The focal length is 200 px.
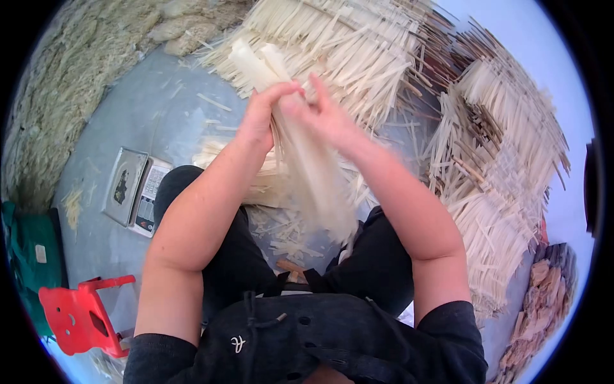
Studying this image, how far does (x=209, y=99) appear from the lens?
0.837m

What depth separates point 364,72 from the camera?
739 millimetres

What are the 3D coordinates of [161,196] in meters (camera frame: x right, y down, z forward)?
(-0.226, 0.013, 0.261)

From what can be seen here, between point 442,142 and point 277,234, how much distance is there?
0.857 metres

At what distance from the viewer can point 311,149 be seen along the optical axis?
27.8 cm

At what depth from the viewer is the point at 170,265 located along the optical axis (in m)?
0.182

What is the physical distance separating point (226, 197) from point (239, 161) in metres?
0.049

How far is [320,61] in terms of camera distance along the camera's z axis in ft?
2.554

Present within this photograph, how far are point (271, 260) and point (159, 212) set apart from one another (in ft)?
1.667

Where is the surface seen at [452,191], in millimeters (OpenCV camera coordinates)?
(695, 14, 702)

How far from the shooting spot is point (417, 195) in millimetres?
224

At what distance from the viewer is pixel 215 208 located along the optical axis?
0.224 metres

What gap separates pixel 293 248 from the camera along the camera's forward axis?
2.359ft

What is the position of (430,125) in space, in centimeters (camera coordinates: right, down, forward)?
(77.5, -38.0, 94.4)

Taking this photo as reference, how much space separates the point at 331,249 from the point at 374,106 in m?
0.656

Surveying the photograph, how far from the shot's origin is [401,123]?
0.902 m
